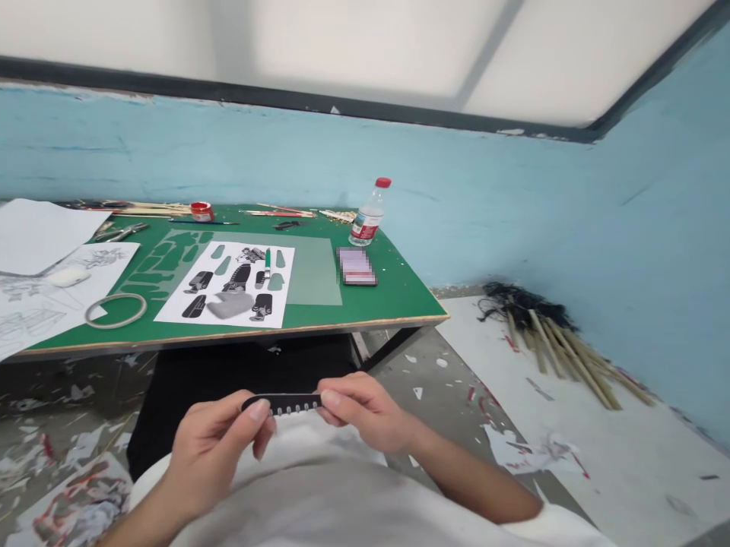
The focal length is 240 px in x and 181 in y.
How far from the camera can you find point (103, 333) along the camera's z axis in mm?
296

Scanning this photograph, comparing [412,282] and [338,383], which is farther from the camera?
[412,282]

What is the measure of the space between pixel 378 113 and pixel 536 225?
1023 millimetres

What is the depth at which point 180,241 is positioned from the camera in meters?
0.504

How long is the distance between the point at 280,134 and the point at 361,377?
790mm

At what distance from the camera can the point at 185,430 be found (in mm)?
162

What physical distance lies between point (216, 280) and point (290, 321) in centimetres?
19.7

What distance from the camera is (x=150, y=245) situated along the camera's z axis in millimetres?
469

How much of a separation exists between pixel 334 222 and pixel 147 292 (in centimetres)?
55.3

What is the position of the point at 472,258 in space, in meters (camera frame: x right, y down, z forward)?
(0.582, -0.114, 1.507)

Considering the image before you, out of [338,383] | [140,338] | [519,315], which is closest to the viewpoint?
[338,383]

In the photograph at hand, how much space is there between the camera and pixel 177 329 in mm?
338

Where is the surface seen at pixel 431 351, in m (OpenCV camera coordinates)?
(0.314, 0.519, 1.295)

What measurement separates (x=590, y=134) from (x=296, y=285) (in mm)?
1218

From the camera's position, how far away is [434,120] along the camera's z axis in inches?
29.51

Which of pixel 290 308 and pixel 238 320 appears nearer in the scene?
pixel 238 320

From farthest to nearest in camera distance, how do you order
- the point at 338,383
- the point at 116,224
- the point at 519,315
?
the point at 519,315 → the point at 116,224 → the point at 338,383

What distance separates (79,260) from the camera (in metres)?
0.381

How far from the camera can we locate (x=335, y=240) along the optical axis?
2.184 ft

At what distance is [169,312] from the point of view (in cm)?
35.3

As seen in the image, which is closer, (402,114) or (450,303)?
(402,114)

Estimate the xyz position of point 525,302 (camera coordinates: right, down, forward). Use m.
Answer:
(0.970, 0.238, 1.740)

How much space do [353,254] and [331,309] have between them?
0.227 metres
